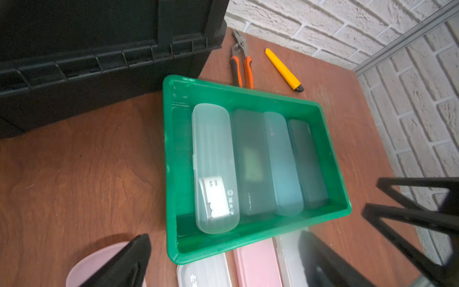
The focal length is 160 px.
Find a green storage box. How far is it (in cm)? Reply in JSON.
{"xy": [192, 245], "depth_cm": 21.2}
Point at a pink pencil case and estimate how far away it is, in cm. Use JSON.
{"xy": [255, 258], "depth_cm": 27.6}
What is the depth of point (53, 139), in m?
0.219
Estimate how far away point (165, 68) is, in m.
0.243
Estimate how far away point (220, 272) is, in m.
0.243
